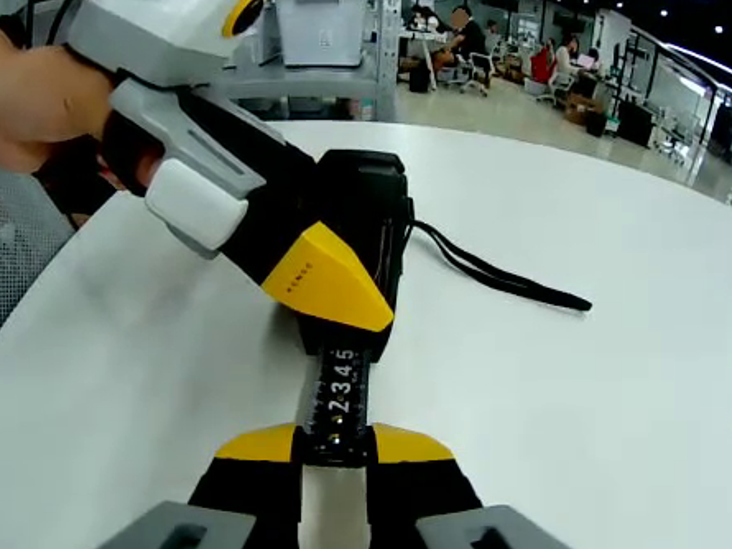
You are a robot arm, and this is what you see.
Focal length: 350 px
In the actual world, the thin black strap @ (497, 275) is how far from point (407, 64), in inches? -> 160.7 in
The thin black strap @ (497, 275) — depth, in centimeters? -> 21.8 cm
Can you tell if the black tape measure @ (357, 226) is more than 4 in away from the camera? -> yes
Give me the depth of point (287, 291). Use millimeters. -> 124 mm
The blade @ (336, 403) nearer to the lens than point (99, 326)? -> yes
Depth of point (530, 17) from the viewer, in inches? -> 159.9 in
